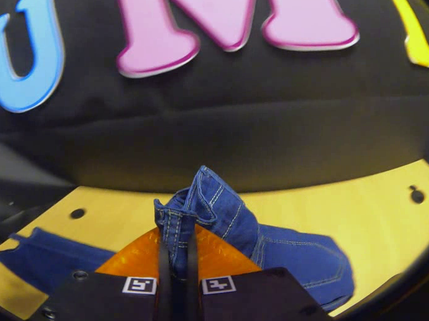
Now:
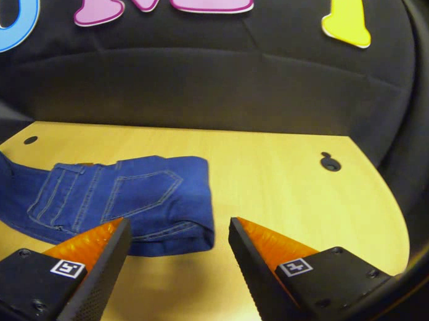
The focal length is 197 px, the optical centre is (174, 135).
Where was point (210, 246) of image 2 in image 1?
out of view
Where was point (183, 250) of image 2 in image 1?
out of view
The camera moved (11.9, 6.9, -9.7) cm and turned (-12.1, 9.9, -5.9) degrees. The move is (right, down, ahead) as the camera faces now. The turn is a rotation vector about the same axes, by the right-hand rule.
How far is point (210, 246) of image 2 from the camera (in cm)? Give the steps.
Match in image 1: out of view, so can't triangulate
Estimated depth ≈ 22.5 cm
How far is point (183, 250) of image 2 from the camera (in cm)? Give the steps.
Match in image 1: out of view, so can't triangulate
Estimated depth ≈ 22.0 cm
